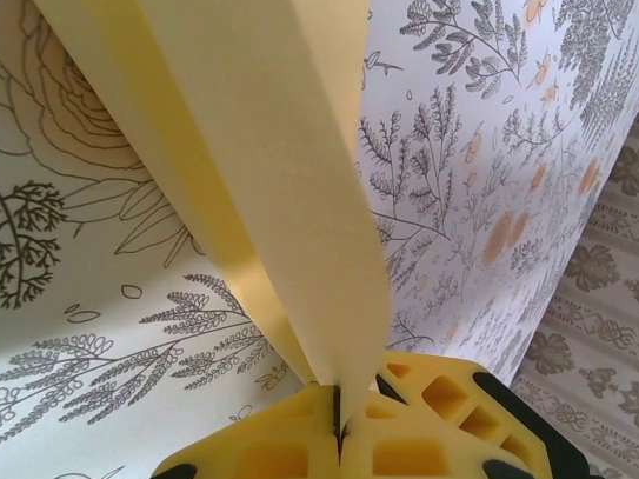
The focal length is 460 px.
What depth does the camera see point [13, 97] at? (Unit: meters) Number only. 0.069
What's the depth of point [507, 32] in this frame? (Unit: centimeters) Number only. 18.3
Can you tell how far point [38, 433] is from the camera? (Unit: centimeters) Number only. 9.5
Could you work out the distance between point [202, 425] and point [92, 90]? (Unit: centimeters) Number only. 10.0
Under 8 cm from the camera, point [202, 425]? no
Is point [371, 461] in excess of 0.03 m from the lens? yes
